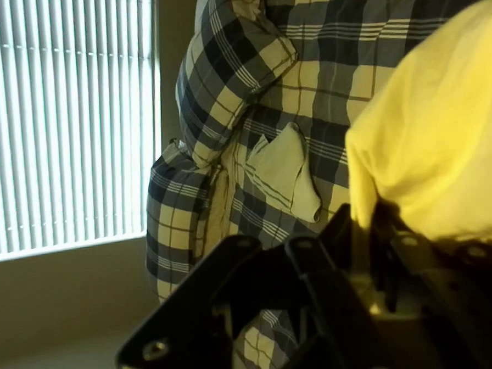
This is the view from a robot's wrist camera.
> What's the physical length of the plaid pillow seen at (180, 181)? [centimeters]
about 56 cm
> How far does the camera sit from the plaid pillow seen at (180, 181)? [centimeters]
about 147 cm
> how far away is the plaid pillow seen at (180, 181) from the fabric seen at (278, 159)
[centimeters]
about 47 cm
